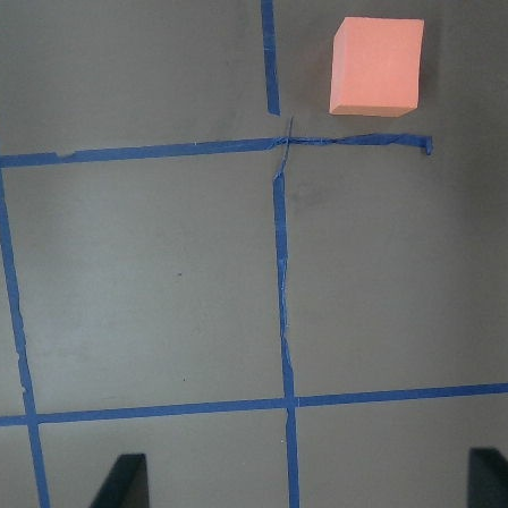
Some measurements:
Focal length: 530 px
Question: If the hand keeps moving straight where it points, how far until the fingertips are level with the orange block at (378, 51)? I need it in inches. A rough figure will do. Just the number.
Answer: 10

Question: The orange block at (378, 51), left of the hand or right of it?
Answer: right

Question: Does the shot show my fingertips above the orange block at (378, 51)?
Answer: no

